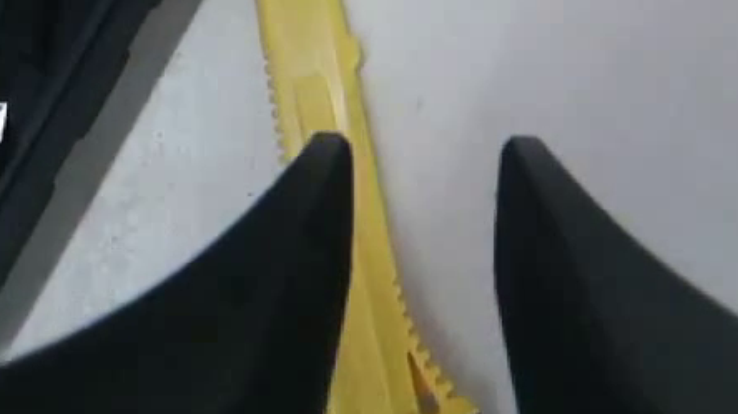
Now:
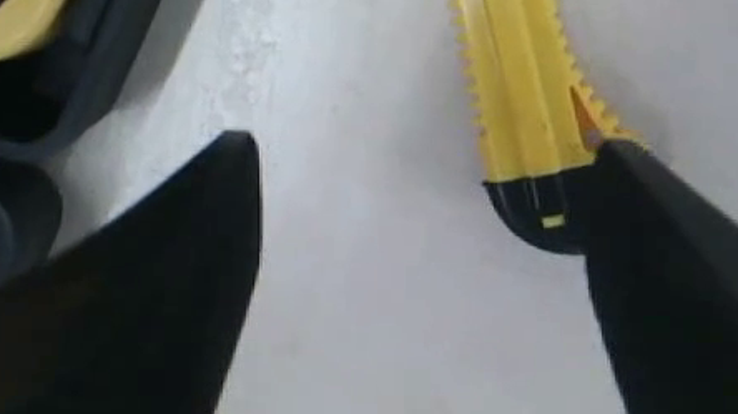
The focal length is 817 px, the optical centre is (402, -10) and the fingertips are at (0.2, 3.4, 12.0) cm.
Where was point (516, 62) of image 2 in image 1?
[356, 328]
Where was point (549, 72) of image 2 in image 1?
[388, 338]
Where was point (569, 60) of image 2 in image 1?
[407, 326]
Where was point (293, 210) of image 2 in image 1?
out of view
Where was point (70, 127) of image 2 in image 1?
out of view
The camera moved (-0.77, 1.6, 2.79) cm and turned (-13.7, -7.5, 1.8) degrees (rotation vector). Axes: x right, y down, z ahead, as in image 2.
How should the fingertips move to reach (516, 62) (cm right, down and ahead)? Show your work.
Match in image 1: (356, 328)
Lens distortion: small
Corrected for the turn = (356, 328) rotated by (13.7, 7.5, -1.8) degrees = (470, 116)
Parallax in y = 116 - 62 = 54 px
Pixels from centre = 116 - (-10) = 126 px
Depth = (focal length * move down - pixels from centre * move ahead) / parallax = (817 * 1.6 - 126 * 2.79) / 54 = (1307.2 - 351.54) / 54 = 955.66 / 54 = 17.7 cm
Right of the camera = (x - centre x) * depth / focal length = (516 - 402) * 17.7 / 817 = 2.5 cm
Down from the camera = (y - centre y) * depth / focal length = (62 - (-10)) * 17.7 / 817 = 1.6 cm
From the fingertips = (right, down, depth) - fingertips = (2.5, 1.6, 17.7) - (0.2, 3.4, 12.0) = (2.3, -1.8, 5.7) cm
Would closing now pinch that exact spot? no
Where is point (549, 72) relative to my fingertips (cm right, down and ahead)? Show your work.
Match in image 1: (388, 338)
Lens distortion: small
Corrected for the turn = (388, 338) rotated by (13.7, 7.5, -1.8) degrees = (500, 125)
Parallax in y = 125 - 72 = 53 px
Pixels from centre = 125 - (-10) = 135 px
Depth = (focal length * move down - pixels from centre * move ahead) / parallax = (817 * 1.6 - 135 * 2.79) / 53 = (1307.2 - 376.65) / 53 = 930.55 / 53 = 17.6 cm
Right of the camera = (x - centre x) * depth / focal length = (549 - 402) * 17.6 / 817 = 3.2 cm
Down from the camera = (y - centre y) * depth / focal length = (72 - (-10)) * 17.6 / 817 = 1.8 cm
From the fingertips = (right, down, depth) - fingertips = (3.2, 1.8, 17.6) - (0.2, 3.4, 12.0) = (3.0, -1.6, 5.6) cm
Would closing now pinch that exact spot? no
